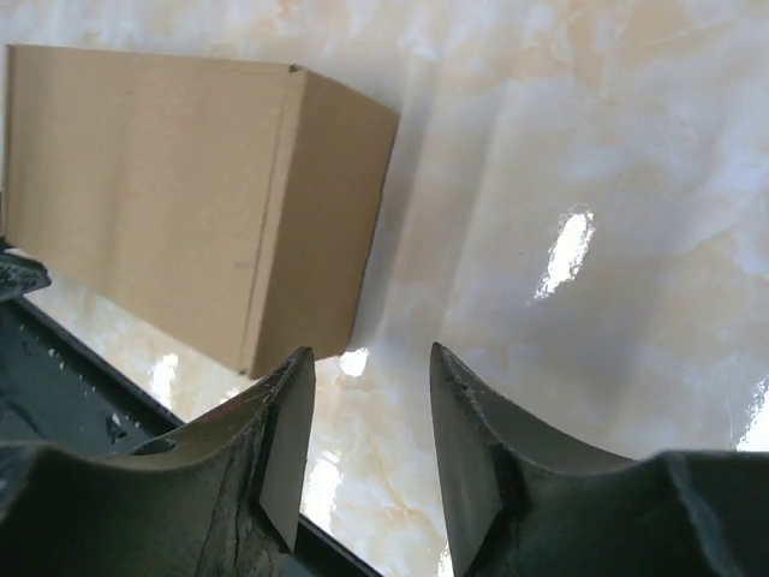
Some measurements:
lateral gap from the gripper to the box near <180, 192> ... Left: 6.3 cm
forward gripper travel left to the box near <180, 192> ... 4.4 cm
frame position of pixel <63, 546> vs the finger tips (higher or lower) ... Lower
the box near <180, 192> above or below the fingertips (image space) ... Above
